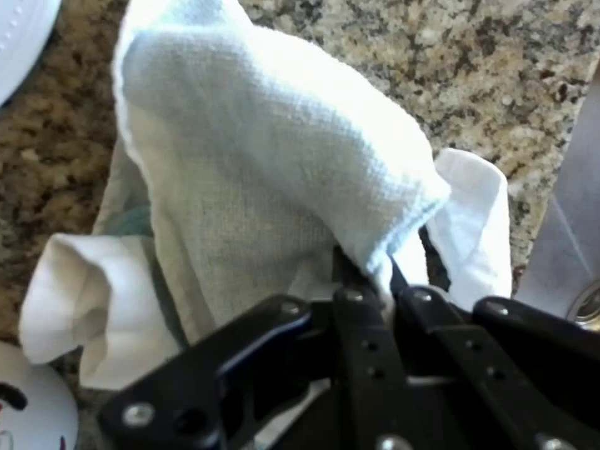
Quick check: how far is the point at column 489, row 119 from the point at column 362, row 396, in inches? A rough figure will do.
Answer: About 7 inches.
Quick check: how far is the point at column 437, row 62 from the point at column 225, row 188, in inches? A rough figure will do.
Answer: About 4 inches.
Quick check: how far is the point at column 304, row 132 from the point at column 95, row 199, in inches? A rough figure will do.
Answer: About 4 inches.
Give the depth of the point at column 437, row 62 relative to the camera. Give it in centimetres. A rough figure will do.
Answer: About 20 centimetres.
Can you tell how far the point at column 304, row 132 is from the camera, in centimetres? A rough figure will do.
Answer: About 14 centimetres.
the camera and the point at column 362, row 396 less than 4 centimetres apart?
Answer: No.
